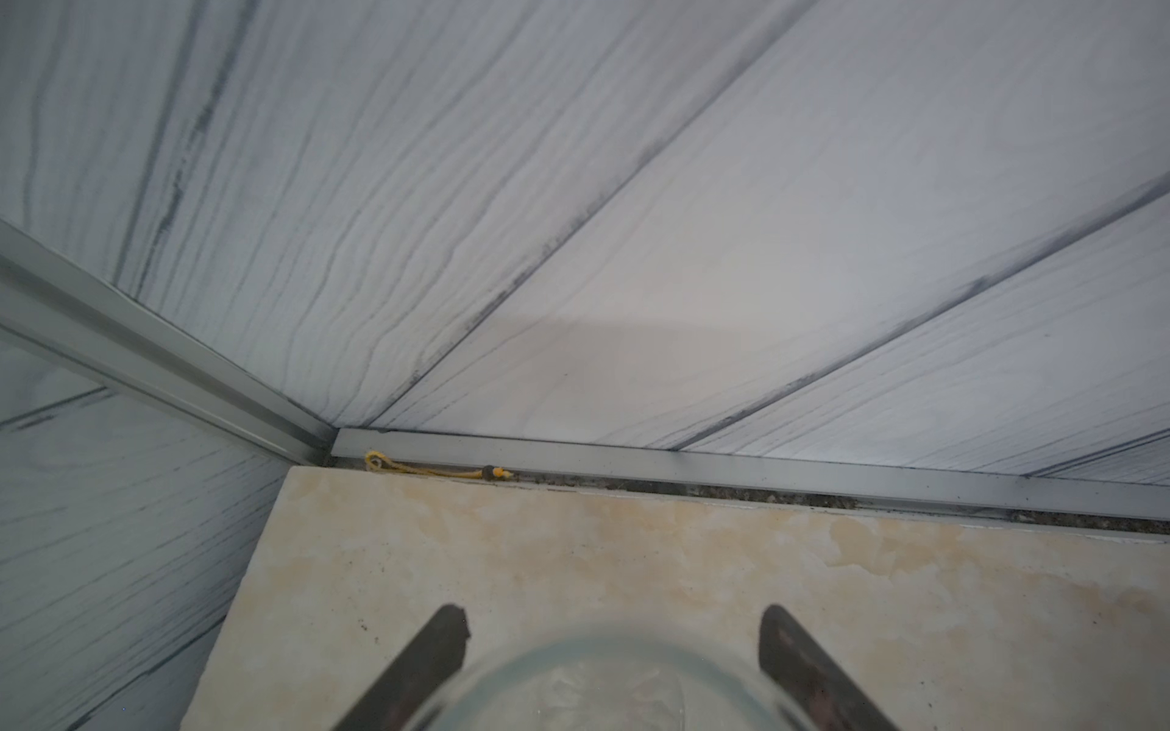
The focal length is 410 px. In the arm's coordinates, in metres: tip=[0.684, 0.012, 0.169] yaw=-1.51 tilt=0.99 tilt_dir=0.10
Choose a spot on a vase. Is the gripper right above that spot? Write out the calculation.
Vase: pixel (607, 691)
Spot straight below the gripper: (605, 616)
Gap right in the image: about 0.001 m
Gap up in the image: about -0.032 m
Image right, in the arm's axes = (cos(yaw), sin(yaw)) = (cos(-1.51), sin(-1.51)) = (0.061, -0.998)
Image up, in the arm's axes = (-sin(yaw), cos(yaw)) = (0.998, 0.061)
Move = gap right * image right + gap up * image up = 0.001 * (0.061, -0.998) + (-0.032) * (0.998, 0.061) = (-0.032, -0.003) m
Target = tip + move = (0.684, 0.012) + (-0.032, -0.003) = (0.652, 0.009) m
Distance to move = sqrt((-0.032)^2 + (-0.003)^2) = 0.032 m
Lined up (within 0.02 m)? 0.032 >= 0.02, so no
